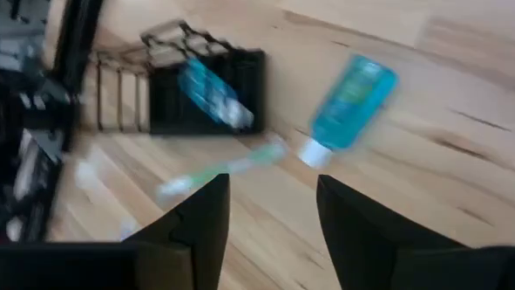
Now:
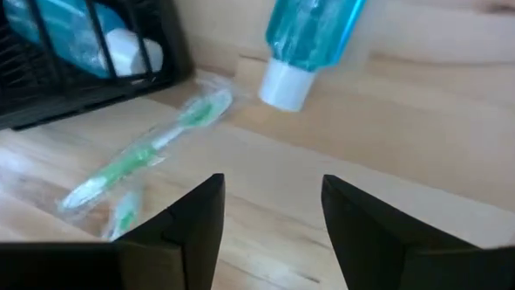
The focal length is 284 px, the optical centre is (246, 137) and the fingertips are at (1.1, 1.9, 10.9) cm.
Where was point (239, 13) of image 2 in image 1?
[299, 105]
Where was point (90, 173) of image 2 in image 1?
[182, 174]
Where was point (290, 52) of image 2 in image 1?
[321, 137]
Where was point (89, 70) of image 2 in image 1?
[211, 116]
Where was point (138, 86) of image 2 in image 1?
[233, 131]
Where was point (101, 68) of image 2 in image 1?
[218, 117]
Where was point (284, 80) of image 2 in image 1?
[315, 150]
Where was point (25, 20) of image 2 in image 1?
[187, 83]
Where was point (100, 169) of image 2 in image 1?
[190, 174]
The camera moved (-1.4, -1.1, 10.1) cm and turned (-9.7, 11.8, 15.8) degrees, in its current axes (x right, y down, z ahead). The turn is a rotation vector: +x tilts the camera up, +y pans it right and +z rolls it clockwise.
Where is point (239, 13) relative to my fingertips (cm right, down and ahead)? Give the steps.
Same point in image 1: (299, 105)
Lens distortion: small
With the camera's turn undone = (299, 105) rotated by (9.7, -11.8, -15.8) degrees = (224, 50)
Parallax in y = 50 - 13 = 37 px
Pixels from centre = 50 - 137 = -87 px
Depth = (focal length · move down - pixels from centre · move ahead) / parallax = (284 · (-1.1) - (-87) · 10.1) / 37 = (-312.4 - (-878.7)) / 37 = 566.3 / 37 = 15.3 cm
Right of the camera = (x - centre x) · depth / focal length = (239 - 246) · 15.3 / 284 = -0.4 cm
Down from the camera = (y - centre y) · depth / focal length = (13 - 137) · 15.3 / 284 = -6.7 cm
From the fingertips = (right, down, depth) - fingertips = (-0.4, -6.7, 15.3) - (1.1, 1.9, 10.9) = (-1.5, -8.6, 4.4) cm
Would the fingertips close on that exact spot? no
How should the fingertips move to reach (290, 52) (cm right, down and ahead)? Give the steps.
Same point in image 1: (321, 137)
Lens distortion: small
With the camera's turn undone = (321, 137) rotated by (9.7, -11.8, -15.8) degrees = (253, 77)
Parallax in x = 253 - 290 = -37 px
Pixels from centre = 253 - 246 = 7 px
Depth = (focal length · move right - pixels from centre · move ahead) / parallax = (284 · (-1.4) - 7 · 10.1) / (-37) = (-397.6 - 70.7) / (-37) = -468.3 / (-37) = 12.7 cm
Right of the camera = (x - centre x) · depth / focal length = (290 - 246) · 12.7 / 284 = 2.0 cm
Down from the camera = (y - centre y) · depth / focal length = (52 - 137) · 12.7 / 284 = -3.8 cm
From the fingertips = (right, down, depth) - fingertips = (2.0, -3.8, 12.7) - (1.1, 1.9, 10.9) = (0.9, -5.7, 1.8) cm
Would the fingertips close on that exact spot? no
